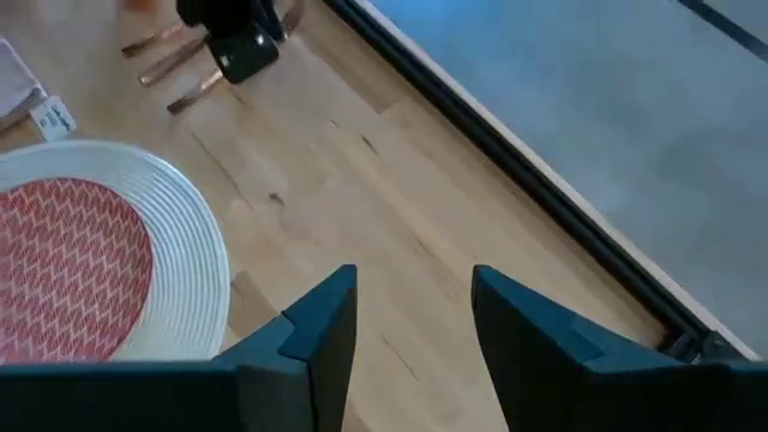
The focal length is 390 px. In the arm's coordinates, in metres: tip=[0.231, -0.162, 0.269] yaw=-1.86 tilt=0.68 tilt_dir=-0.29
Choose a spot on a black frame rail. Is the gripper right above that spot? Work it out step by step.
Black frame rail: pixel (689, 340)
Where the gripper would land: (396, 327)
Offset right in the picture ~ 0.276 m
Offset up in the picture ~ -0.012 m
Picture right, in the arm's axes = (cos(yaw), sin(yaw)) = (cos(-1.86), sin(-1.86)) = (-0.285, -0.958)
Picture up, in the arm's axes = (-sin(yaw), cos(yaw)) = (0.958, -0.285)
Move = offset right * picture right + offset up * picture up = 0.276 * (-0.285, -0.958) + (-0.012) * (0.958, -0.285) = (-0.090, -0.261) m
Target = tip + move = (0.231, -0.162) + (-0.090, -0.261) = (0.141, -0.423) m
Distance to move = sqrt((-0.090)**2 + (-0.261)**2) = 0.276 m
Lined up (within 0.02 m)? 0.276 >= 0.02, so no
